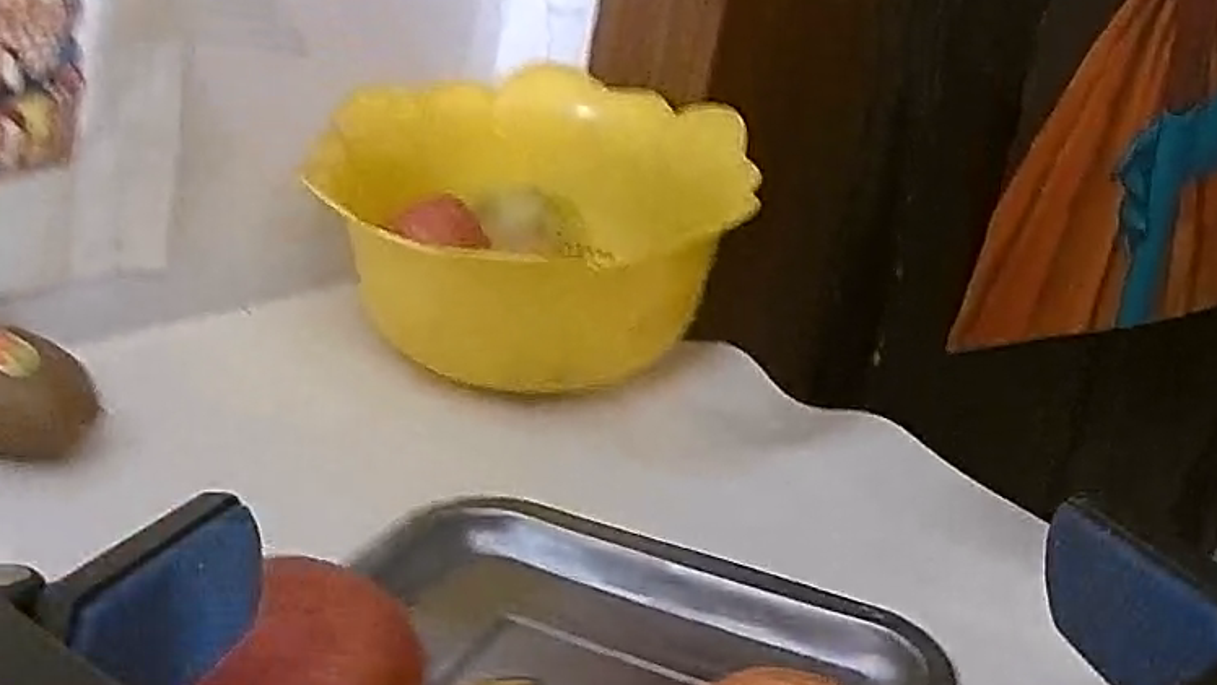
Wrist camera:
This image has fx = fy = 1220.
[request] To get the brown kiwi near (x=30, y=394) to the yellow bowl near (x=653, y=181), which way does it have to go in the frame: down or up?
[reply] up
[request] Is the yellow bowl near (x=653, y=181) narrow enough to fit between gripper fingers that open to 110mm? Answer yes or no.
[reply] No
[request] Toward which side of the frame must the brown kiwi near (x=30, y=394) be moved to get to the metal tray near (x=617, y=622)? Say left or right.
[reply] right
[request] If the brown kiwi near (x=30, y=394) were picked up and set down at the yellow bowl near (x=653, y=181), which way would it have moved across the image: left or right?
[reply] right
[request] Up or down in the image: which way must the metal tray near (x=617, y=622) move to reach the brown kiwi near (x=30, y=394)?
[reply] up
[request] With the yellow bowl near (x=653, y=181) as the destination, does the brown kiwi near (x=30, y=394) travel closer to the camera or farther from the camera?
[reply] farther
